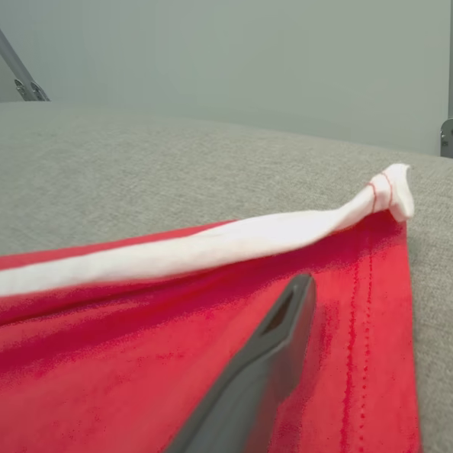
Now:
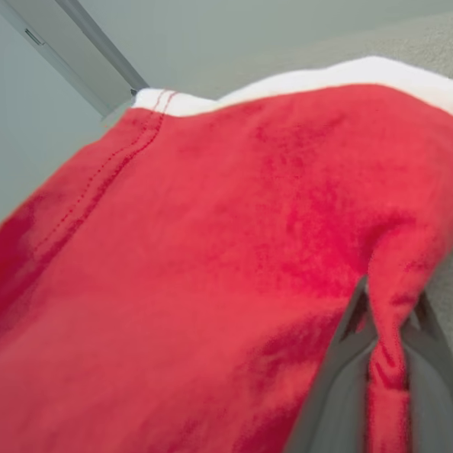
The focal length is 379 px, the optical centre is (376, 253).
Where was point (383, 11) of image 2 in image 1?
[287, 81]
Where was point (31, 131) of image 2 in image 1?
out of view
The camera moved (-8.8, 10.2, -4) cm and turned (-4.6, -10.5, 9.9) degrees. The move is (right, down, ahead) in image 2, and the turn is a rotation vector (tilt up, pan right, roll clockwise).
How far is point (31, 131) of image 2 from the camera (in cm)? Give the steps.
Match in image 1: out of view, so can't triangulate
Depth by eye ≈ 81.9 cm
